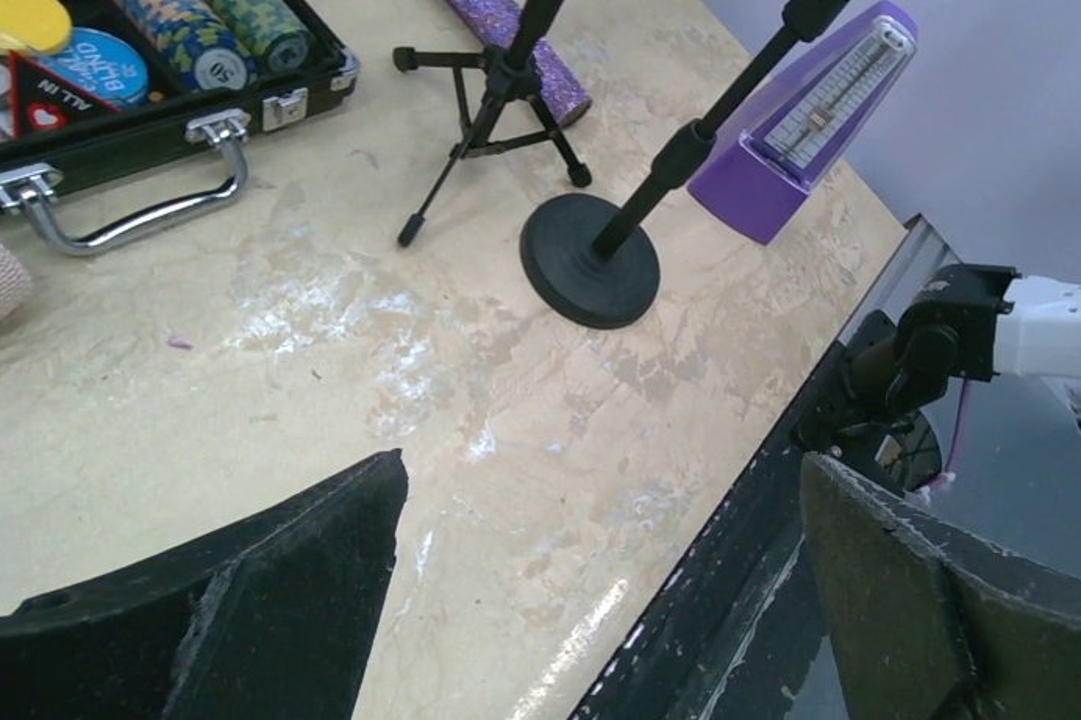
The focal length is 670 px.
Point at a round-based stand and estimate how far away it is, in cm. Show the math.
Position in the image: (592, 288)
Endpoints: (535, 211), (643, 312)
Apparent size = √((643 - 535)² + (312 - 211)²) = 148 px
True size ≈ 10.6 cm
Depth = focal length × true size / apparent size = 670 × 10.6 / 148 = 48.0 cm
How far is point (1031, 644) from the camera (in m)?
0.06
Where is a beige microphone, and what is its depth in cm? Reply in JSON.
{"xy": [0, 286], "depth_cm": 28.4}
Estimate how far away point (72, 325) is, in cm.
32.1
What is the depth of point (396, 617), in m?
0.34
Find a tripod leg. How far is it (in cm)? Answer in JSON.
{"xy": [580, 174], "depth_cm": 51.6}
